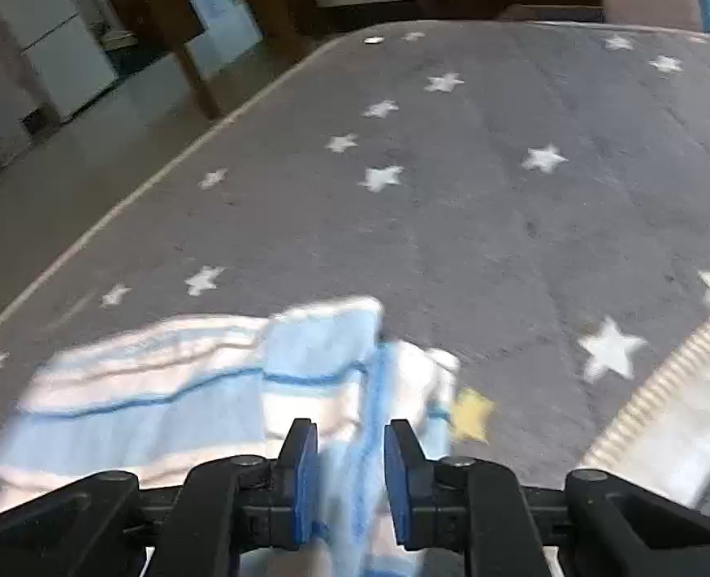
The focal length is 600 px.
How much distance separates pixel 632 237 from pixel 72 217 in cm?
255.9

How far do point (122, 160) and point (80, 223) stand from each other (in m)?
0.48

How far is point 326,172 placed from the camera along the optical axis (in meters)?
0.40

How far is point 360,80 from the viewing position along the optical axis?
19.27 inches

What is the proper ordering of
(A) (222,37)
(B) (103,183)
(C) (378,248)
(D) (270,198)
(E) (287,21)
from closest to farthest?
(C) (378,248) < (D) (270,198) < (E) (287,21) < (B) (103,183) < (A) (222,37)

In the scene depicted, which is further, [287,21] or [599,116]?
[287,21]

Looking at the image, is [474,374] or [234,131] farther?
[234,131]

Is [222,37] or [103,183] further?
[222,37]

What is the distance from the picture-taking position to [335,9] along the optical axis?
269.1 centimetres

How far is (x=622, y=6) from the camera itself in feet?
3.06

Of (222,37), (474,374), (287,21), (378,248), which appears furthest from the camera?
(222,37)

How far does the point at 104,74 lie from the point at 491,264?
167.02 inches

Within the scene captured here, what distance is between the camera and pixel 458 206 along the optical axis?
318 mm

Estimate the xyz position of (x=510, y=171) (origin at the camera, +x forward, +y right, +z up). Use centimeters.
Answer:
(32.4, 8.6, 6.5)

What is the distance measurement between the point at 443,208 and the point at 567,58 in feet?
0.59

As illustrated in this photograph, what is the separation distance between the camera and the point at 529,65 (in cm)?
40.6

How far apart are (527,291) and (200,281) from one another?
196 mm

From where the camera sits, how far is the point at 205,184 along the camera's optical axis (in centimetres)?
45.5

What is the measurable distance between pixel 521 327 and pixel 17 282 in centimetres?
241.8

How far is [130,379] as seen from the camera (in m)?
0.26

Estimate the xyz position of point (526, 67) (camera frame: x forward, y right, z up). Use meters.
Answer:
(0.409, 0.126, 0.161)

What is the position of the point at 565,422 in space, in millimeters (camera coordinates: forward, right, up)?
(205, 76, -48)

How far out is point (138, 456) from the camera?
22.6 cm
